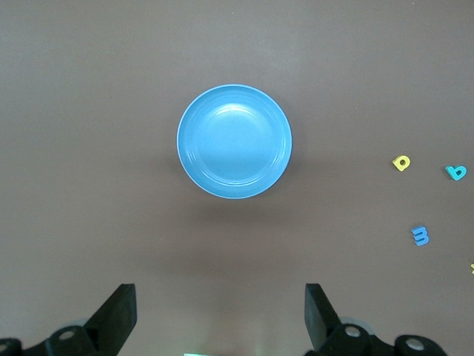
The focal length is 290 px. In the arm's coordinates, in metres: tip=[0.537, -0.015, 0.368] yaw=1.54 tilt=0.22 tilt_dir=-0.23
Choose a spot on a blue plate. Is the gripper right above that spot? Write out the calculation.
Blue plate: at (234, 133)
Where the gripper would land: (241, 155)
Error right in the image ≈ -0.013 m
Error up in the image ≈ 0.040 m
Image right, in the arm's axes = (cos(yaw), sin(yaw)) = (cos(1.54), sin(1.54)) = (0.031, 1.000)
Image up, in the arm's axes = (-sin(yaw), cos(yaw)) = (-1.000, 0.031)
Move = error right × image right + error up × image up = -0.013 × (0.031, 1.000) + 0.040 × (-1.000, 0.031) = (-0.040, -0.012) m
Target = tip + move = (0.537, -0.015) + (-0.040, -0.012) = (0.497, -0.027) m
Distance to move = √((-0.040)² + (-0.012)²) = 0.042 m
Lined up (within 0.02 m)? 0.042 ≥ 0.02, so no
